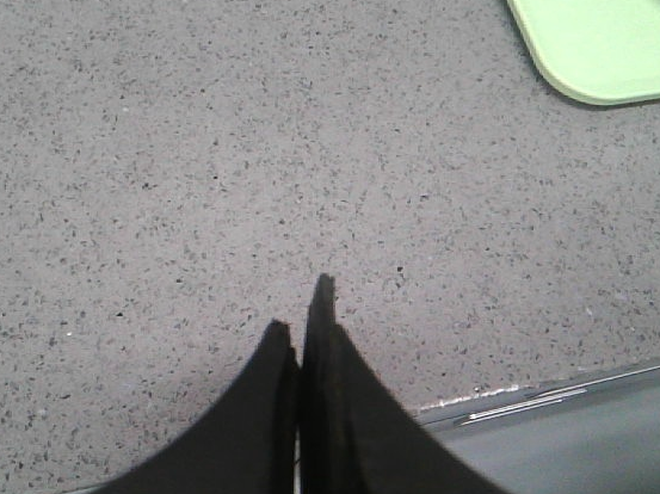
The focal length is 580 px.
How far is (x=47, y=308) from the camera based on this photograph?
0.832ft

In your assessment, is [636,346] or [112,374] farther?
[636,346]

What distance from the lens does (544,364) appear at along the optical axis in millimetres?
266

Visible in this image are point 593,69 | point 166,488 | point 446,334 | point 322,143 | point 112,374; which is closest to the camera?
point 166,488

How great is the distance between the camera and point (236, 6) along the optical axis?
330mm

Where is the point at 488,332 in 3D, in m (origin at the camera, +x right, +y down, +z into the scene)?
(0.072, 0.039, 0.269)

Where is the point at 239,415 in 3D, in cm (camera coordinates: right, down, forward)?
(-1.3, 2.4, 8.3)

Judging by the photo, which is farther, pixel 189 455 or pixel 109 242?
pixel 109 242

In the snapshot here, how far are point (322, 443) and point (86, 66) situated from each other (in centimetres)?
28.0

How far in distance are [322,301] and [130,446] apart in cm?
15.0

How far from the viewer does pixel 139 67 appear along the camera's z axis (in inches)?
12.10

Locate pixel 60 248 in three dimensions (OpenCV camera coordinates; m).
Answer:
(-0.123, 0.001, 0.264)

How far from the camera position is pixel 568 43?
13.32 inches

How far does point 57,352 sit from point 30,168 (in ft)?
0.305

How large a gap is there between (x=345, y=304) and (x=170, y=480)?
20.3 cm

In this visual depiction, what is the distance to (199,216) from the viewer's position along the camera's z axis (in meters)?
0.277

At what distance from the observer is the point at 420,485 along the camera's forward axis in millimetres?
68

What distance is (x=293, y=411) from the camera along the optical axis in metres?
0.106

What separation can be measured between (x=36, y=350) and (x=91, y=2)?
0.194 m

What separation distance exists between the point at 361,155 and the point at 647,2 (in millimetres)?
209

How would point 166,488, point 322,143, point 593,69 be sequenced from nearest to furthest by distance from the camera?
point 166,488 < point 322,143 < point 593,69

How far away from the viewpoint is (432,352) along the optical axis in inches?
10.36

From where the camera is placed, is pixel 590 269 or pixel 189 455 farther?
pixel 590 269
